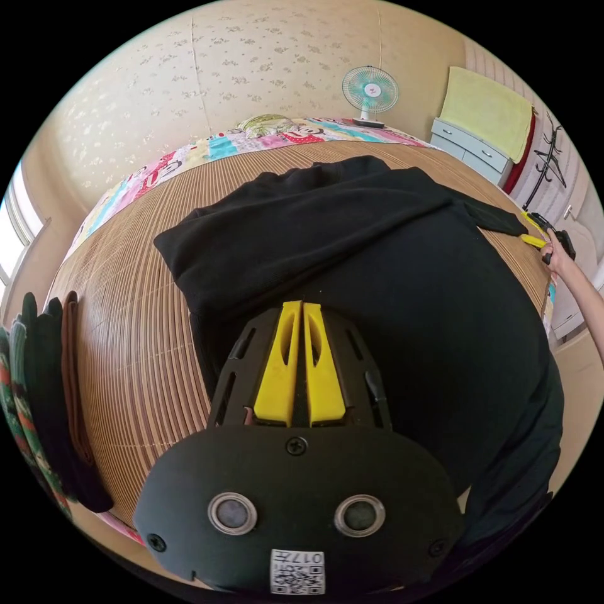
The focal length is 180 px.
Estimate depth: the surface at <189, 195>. 358 mm
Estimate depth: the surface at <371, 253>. 234 mm
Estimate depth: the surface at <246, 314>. 194 mm
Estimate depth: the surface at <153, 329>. 191 mm
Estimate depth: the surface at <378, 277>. 217 mm
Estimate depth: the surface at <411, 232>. 254 mm
